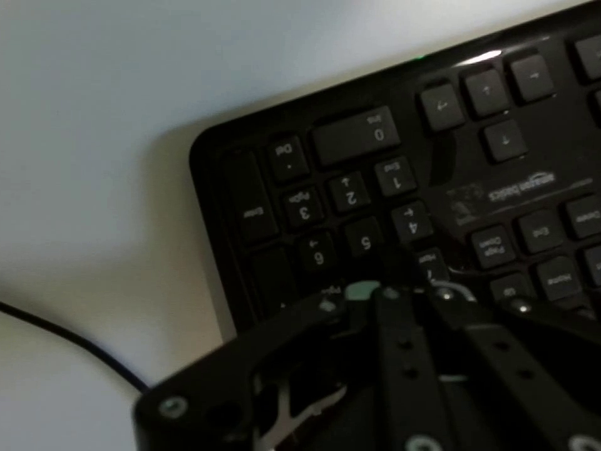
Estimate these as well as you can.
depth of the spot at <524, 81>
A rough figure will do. The range from the camera to the spot at <524, 81> is 7 inches.
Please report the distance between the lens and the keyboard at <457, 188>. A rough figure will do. The estimated depth of the keyboard at <457, 188> from the camera is 7 inches.
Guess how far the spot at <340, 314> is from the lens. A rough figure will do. In camera coordinates, the spot at <340, 314> has a depth of 5 inches.
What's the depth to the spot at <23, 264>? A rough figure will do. Measured from the camera, the spot at <23, 264> is 8 inches away.
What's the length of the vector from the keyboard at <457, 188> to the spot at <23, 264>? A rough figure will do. The distance separating the keyboard at <457, 188> and the spot at <23, 264> is roughly 7 inches.
